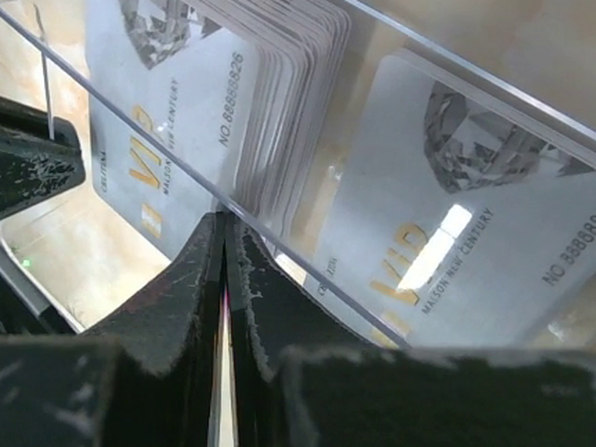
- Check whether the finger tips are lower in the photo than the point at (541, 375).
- No.
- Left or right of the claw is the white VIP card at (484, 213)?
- right
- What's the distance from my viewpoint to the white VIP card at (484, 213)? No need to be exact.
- That's 121 millimetres.
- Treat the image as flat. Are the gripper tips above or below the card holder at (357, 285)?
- In the image, the gripper tips are above the card holder at (357, 285).
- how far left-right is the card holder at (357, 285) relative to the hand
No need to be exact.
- Just about 35 millimetres to the right.
